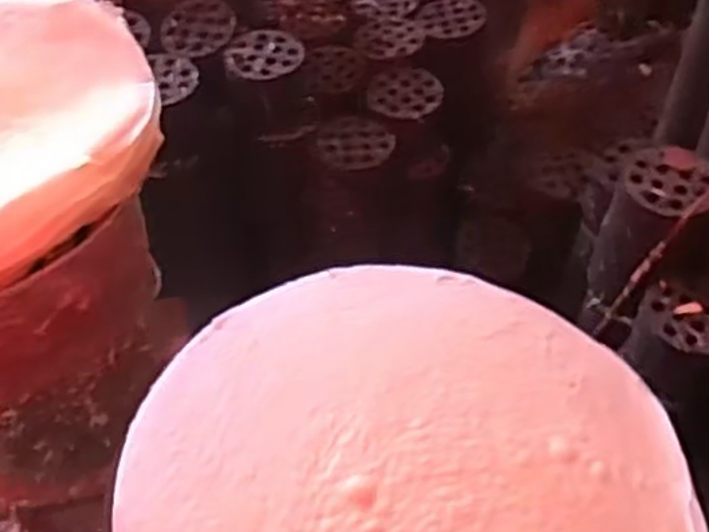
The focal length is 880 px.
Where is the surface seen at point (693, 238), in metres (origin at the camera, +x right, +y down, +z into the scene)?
(0.346, -0.028, 0.926)

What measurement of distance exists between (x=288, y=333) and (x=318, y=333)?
0.077ft

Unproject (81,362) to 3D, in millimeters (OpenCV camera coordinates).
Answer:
(-267, 94, 840)

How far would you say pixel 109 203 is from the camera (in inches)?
28.48

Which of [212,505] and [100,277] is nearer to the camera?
[212,505]

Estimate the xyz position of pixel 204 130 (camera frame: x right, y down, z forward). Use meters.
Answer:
(-0.185, -0.166, 1.065)

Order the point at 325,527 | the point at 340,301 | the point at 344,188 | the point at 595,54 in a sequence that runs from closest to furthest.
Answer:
the point at 325,527, the point at 340,301, the point at 344,188, the point at 595,54

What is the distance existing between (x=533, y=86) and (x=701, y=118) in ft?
2.809

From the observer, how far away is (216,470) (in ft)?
1.934

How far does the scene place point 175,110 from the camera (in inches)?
41.09

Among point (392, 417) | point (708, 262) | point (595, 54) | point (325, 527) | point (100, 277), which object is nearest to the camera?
point (325, 527)

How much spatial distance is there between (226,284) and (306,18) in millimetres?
406

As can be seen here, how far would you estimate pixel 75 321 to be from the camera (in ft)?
2.544

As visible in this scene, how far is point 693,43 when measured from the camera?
102.2 cm

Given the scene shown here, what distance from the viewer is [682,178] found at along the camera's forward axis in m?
0.936

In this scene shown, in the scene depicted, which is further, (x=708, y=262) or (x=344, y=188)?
(x=344, y=188)

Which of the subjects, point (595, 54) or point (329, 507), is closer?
point (329, 507)

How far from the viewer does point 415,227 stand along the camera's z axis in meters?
1.162

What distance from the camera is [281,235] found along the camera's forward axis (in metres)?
1.145

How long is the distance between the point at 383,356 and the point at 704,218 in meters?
0.429

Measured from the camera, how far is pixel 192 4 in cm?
111.5

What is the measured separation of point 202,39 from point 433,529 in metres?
0.722

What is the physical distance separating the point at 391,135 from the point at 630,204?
31.7cm
